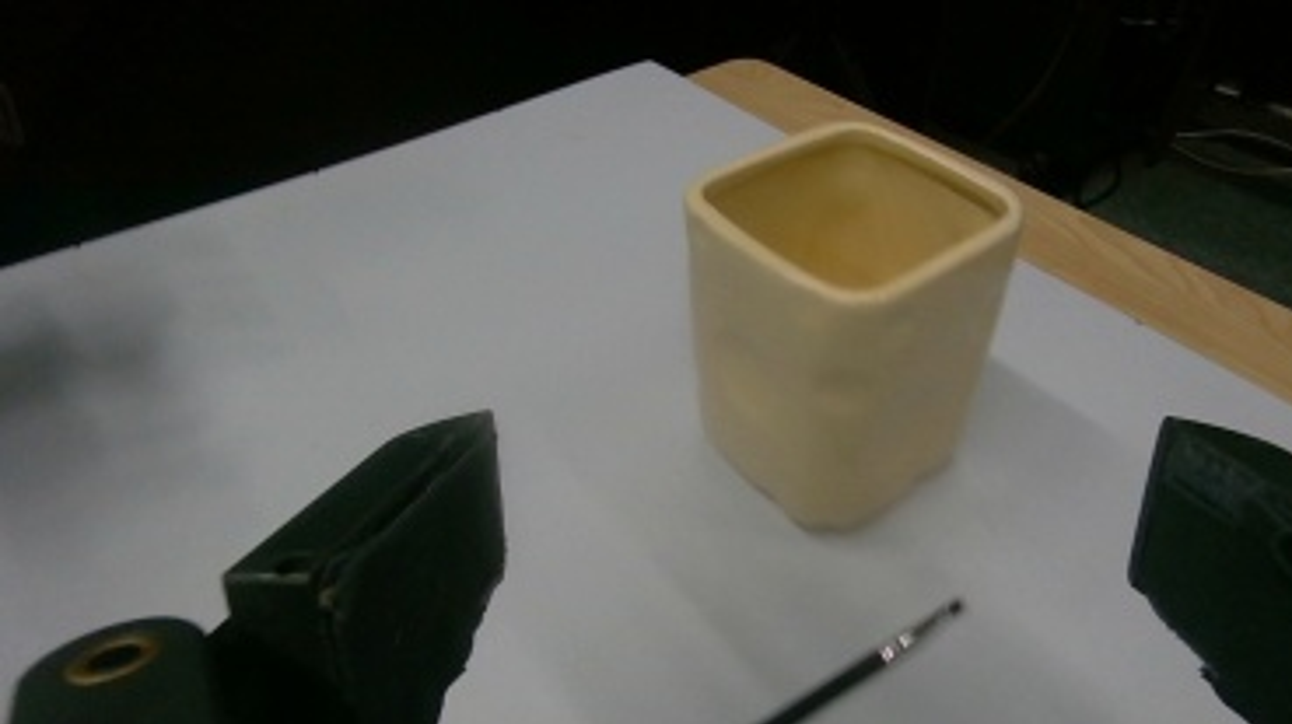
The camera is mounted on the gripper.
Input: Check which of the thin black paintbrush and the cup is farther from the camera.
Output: The cup.
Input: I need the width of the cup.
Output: 3.9 inches.
